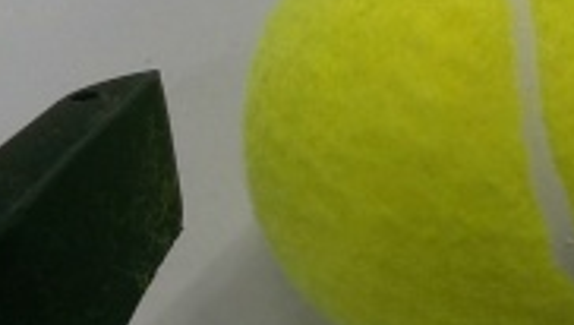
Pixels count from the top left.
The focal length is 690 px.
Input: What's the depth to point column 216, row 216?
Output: Roughly 12.7 cm.
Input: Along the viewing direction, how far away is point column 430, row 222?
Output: Roughly 6.5 cm.
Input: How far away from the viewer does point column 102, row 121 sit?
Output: Roughly 7.6 cm.
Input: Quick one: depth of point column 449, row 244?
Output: Roughly 6.5 cm.
